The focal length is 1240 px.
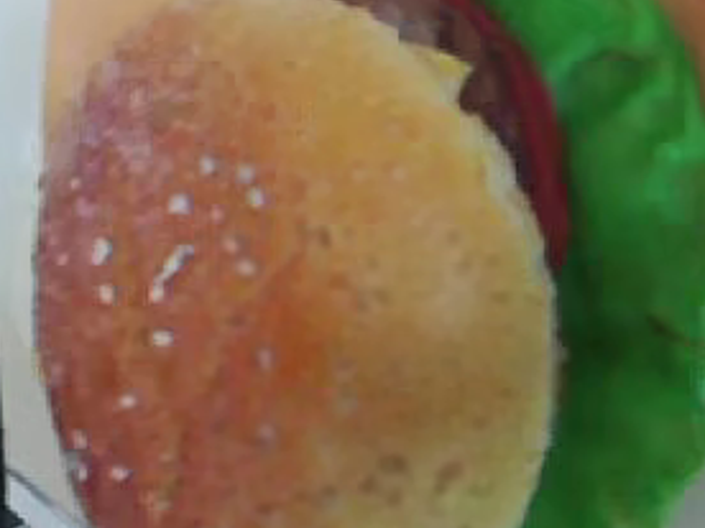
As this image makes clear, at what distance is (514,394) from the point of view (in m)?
0.149

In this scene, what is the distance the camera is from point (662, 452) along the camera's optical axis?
0.180 metres

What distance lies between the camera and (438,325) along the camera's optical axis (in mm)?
144

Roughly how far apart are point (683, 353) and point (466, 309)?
45 millimetres

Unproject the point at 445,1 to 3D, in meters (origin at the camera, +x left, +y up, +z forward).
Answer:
(-0.014, 0.039, 0.183)

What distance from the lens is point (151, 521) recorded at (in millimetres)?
161

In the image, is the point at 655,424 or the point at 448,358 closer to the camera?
the point at 448,358

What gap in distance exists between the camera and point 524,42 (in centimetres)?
18.4

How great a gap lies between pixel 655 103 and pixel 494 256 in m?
0.043

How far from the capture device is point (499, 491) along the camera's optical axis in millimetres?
152

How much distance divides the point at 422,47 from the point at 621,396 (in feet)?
0.191

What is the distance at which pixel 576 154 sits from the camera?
0.597 feet

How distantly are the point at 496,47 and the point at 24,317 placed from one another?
0.189m

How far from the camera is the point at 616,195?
0.179 metres

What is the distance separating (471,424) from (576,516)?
4.9 centimetres

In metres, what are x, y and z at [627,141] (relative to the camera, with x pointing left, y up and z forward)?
(-0.039, 0.017, 0.177)

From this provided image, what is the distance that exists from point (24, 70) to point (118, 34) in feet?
0.389

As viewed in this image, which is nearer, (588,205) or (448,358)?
(448,358)

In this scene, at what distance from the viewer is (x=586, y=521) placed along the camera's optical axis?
0.188 meters

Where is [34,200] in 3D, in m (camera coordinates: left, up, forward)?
(0.082, 0.017, 0.322)
